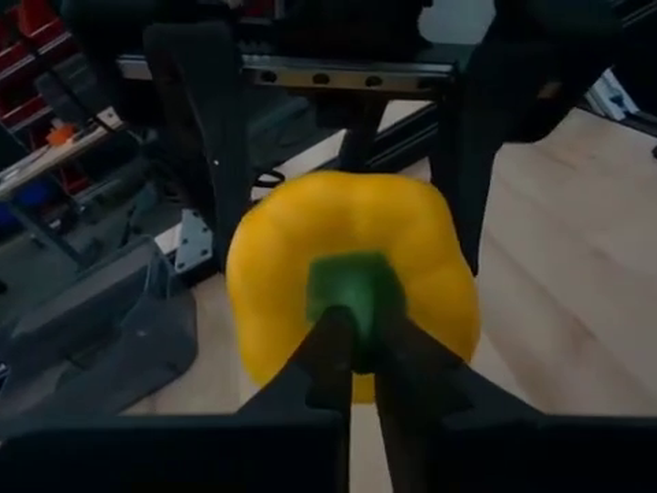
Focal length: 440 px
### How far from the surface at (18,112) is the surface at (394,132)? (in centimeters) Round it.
approx. 342 centimeters

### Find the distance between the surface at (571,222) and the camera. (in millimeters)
approx. 317 millimeters

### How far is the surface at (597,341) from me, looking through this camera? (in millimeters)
approx. 245 millimeters

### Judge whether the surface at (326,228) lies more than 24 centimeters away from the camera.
no

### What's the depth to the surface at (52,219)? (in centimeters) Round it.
approx. 337 centimeters

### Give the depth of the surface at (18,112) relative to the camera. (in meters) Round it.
approx. 3.01 meters

